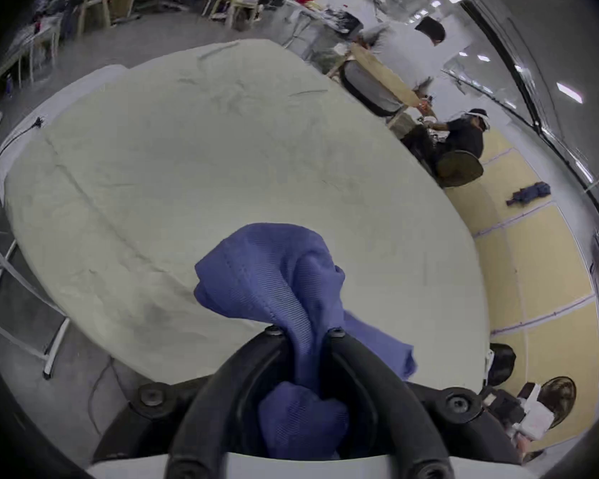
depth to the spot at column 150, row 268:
0.221 meters
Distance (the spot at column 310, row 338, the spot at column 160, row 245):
0.244 meters
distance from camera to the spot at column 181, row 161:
0.290 meters
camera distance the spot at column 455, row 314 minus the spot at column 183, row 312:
0.360 meters
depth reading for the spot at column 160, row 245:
0.238 meters
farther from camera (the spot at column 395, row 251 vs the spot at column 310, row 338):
the spot at column 395, row 251
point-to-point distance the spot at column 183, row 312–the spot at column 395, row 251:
0.490 meters
